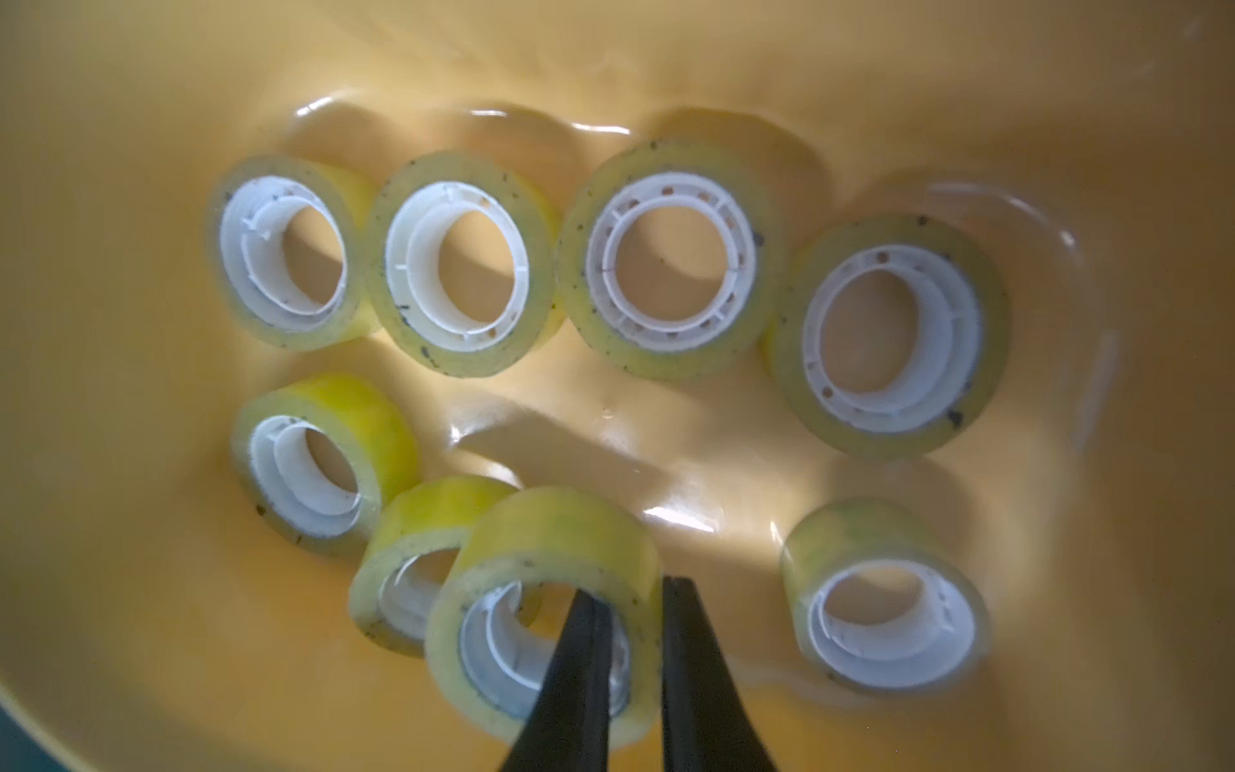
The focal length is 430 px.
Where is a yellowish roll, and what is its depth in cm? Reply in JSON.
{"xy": [323, 516], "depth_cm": 12.8}
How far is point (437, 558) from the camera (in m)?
0.117
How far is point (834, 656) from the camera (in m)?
0.108
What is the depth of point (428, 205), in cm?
9.7
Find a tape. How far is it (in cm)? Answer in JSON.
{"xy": [444, 186], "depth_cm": 9.4}
